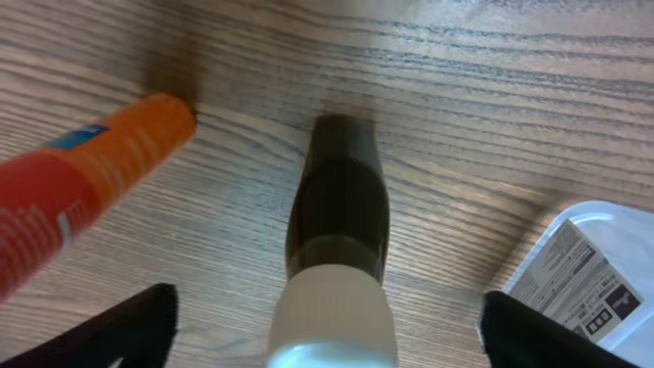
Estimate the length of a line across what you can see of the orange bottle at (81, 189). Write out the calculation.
Physical size ~ 2.4 cm
Edge pixels: (44, 146), (102, 213)
Size in pixels = sqrt((102 - 44)**2 + (213 - 146)**2) = 89 px
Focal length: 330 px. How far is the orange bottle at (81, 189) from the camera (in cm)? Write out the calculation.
Distance from the camera = focal length * physical size / size in pixels = 330 * 2.4 / 89 = 8.9 cm
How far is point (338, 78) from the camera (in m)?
0.15
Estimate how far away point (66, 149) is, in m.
0.10
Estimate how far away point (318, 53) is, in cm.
14.4
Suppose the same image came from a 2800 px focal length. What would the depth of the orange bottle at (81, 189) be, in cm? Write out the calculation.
Distance from the camera = focal length * physical size / size in pixels = 2800 * 2.4 / 89 = 75.5 cm
